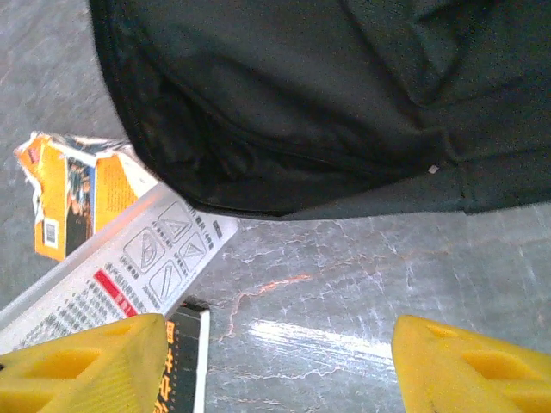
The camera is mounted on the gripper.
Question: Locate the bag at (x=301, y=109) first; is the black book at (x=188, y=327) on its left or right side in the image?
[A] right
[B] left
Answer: B

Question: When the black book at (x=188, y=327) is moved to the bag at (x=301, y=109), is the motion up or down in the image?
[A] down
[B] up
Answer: B

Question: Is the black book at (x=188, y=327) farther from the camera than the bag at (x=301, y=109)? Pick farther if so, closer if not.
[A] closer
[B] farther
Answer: B

